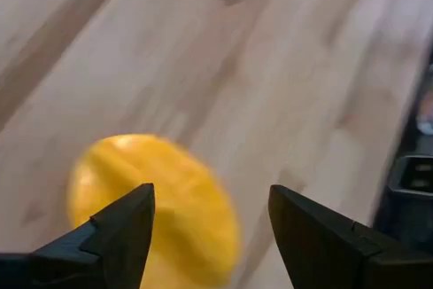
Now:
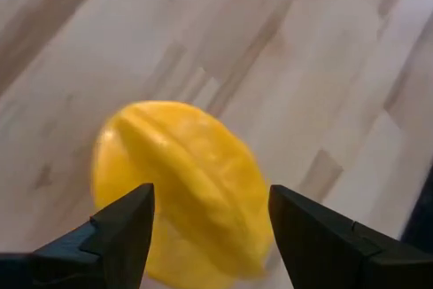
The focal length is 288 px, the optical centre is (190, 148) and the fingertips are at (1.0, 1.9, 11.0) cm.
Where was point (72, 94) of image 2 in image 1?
[55, 135]
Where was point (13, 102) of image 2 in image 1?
[3, 145]
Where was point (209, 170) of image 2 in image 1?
[177, 194]
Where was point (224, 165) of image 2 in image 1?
[192, 190]
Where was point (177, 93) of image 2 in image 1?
[150, 128]
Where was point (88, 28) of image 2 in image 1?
[68, 76]
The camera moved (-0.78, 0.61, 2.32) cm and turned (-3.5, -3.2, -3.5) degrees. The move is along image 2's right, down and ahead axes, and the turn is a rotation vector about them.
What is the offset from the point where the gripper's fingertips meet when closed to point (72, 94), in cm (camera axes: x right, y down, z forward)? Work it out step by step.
Same point in image 1: (55, 135)
Lens distortion: small, but the point shifts too little to triangulate reliably
Estimated depth ≈ 15.3 cm
Right of the camera = (x - centre x) · depth / focal length = (72 - 190) · 15.3 / 288 = -6.3 cm
Down from the camera = (y - centre y) · depth / focal length = (94 - 148) · 15.3 / 288 = -2.9 cm
From the fingertips = (right, down, depth) - fingertips = (-6.3, -2.9, 15.3) - (1.0, 1.9, 11.0) = (-7.3, -4.8, 4.3) cm
If I closed now, would that point be between the fingertips? no
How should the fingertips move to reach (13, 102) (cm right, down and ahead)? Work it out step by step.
Same point in image 1: (3, 145)
Lens distortion: small, but the point shifts too little to triangulate reliably
Estimated depth ≈ 14.1 cm
Right of the camera = (x - centre x) · depth / focal length = (13 - 190) · 14.1 / 288 = -8.7 cm
Down from the camera = (y - centre y) · depth / focal length = (102 - 148) · 14.1 / 288 = -2.3 cm
From the fingertips = (right, down, depth) - fingertips = (-8.7, -2.3, 14.1) - (1.0, 1.9, 11.0) = (-9.7, -4.2, 3.1) cm
If I closed now, would that point be between the fingertips? no
